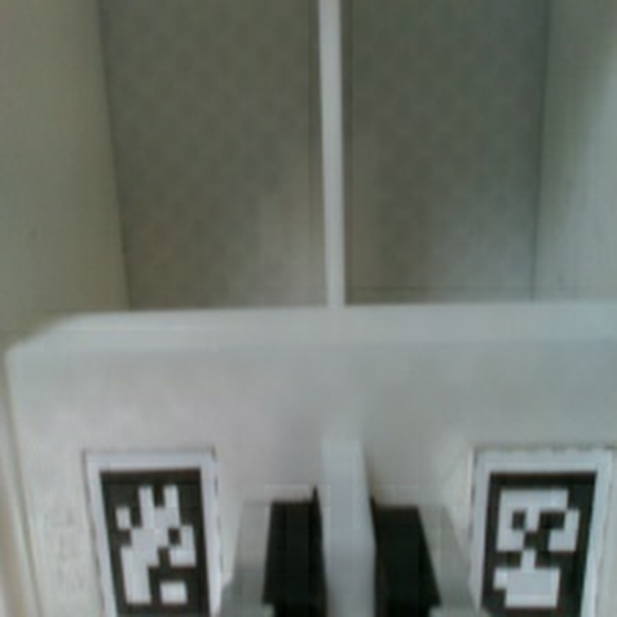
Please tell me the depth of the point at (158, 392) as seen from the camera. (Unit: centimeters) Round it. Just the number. 7
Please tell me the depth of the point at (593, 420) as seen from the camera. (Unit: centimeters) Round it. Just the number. 7
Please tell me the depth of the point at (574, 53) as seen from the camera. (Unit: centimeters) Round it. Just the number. 11
